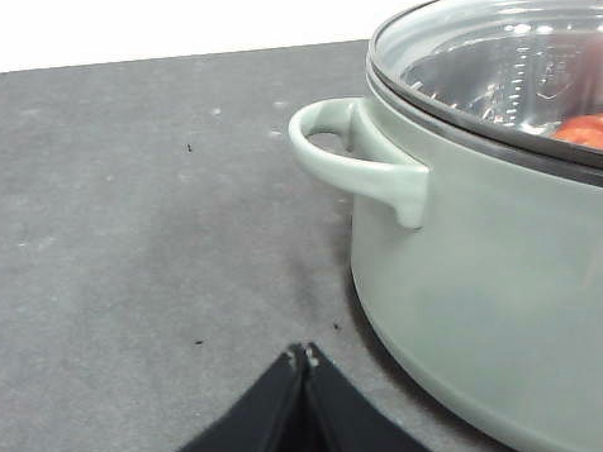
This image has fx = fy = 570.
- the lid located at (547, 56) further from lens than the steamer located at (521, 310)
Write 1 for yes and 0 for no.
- 1
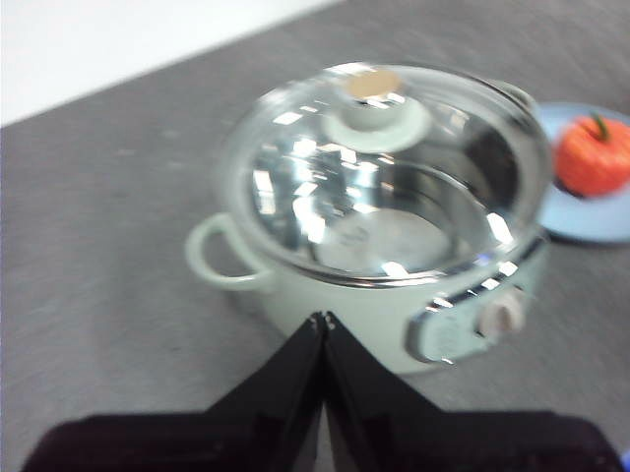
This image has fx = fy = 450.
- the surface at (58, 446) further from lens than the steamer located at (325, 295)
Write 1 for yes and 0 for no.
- 0
